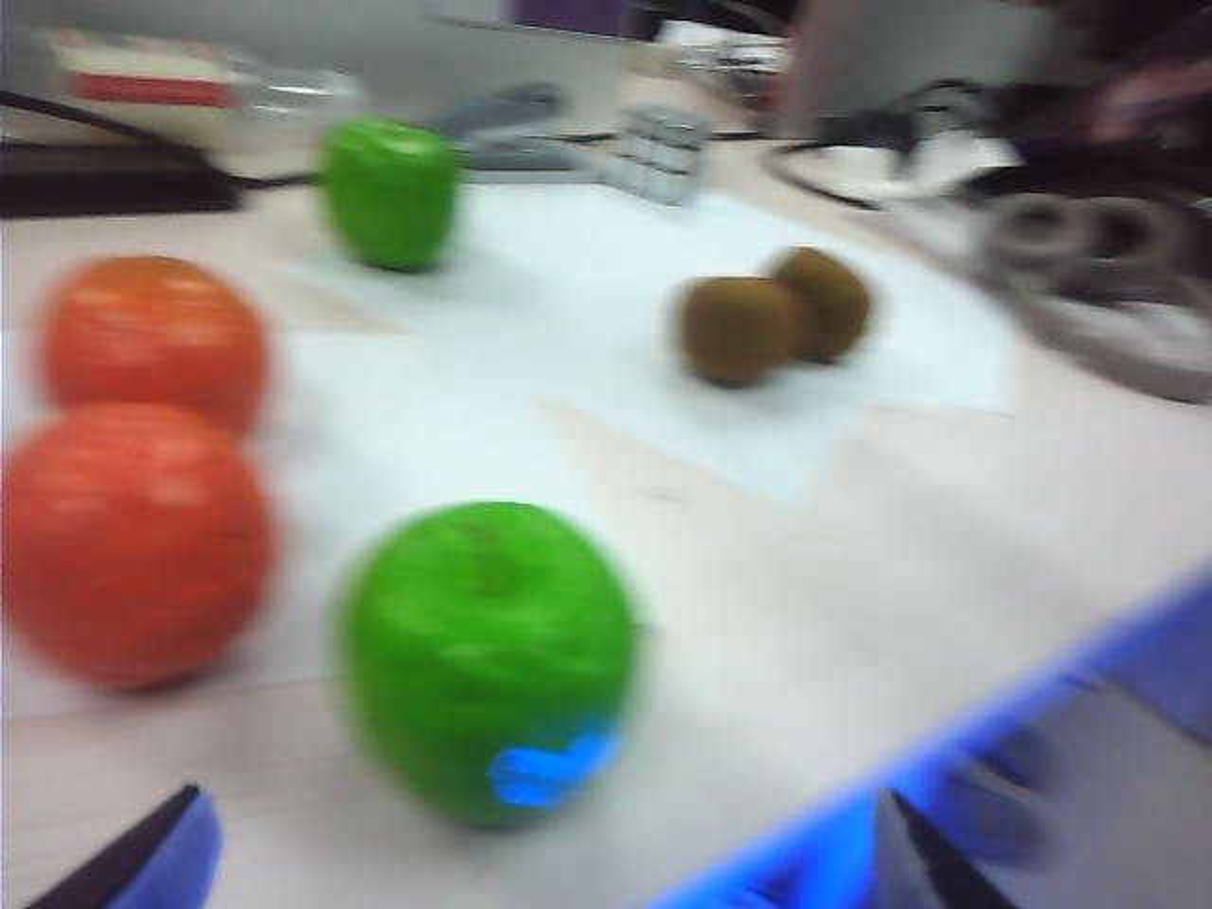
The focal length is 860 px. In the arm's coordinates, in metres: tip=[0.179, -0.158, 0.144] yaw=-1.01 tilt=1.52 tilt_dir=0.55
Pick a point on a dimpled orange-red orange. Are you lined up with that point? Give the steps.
Dimpled orange-red orange: at (137, 516)
Spot straight below the gripper: below the picture
Gap right in the picture ≈ -0.103 m
Gap up in the picture ≈ 0.109 m
Picture right, in the arm's axes = (cos(yaw), sin(yaw)) = (cos(-1.01), sin(-1.01)) = (0.532, -0.847)
Picture up, in the arm's axes = (-sin(yaw), cos(yaw)) = (0.847, 0.532)
Move = gap right · picture right + gap up · picture up = -0.103 · (0.532, -0.847) + 0.109 · (0.847, 0.532) = (0.038, 0.145) m
New position = tip + move = (0.179, -0.158) + (0.038, 0.145) = (0.217, -0.013) m
Distance to move = √(0.038² + 0.145²) = 0.150 m
Lined up (within 0.02 m)? 0.150 ≥ 0.02, so no
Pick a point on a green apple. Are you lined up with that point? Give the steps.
Green apple: at (389, 175)
Spot straight below the gripper: below the picture
Gap right in the picture ≈ -0.109 m
Gap up in the picture ≈ 0.394 m
Picture right, in the arm's axes = (cos(yaw), sin(yaw)) = (cos(-1.01), sin(-1.01)) = (0.532, -0.847)
Picture up, in the arm's axes = (-sin(yaw), cos(yaw)) = (0.847, 0.532)
Move = gap right · picture right + gap up · picture up = -0.109 · (0.532, -0.847) + 0.394 · (0.847, 0.532) = (0.276, 0.302) m
New position = tip + move = (0.179, -0.158) + (0.276, 0.302) = (0.455, 0.144) m
Distance to move = √(0.276² + 0.302²) = 0.409 m
Lined up (within 0.02 m)? 0.409 ≥ 0.02, so no
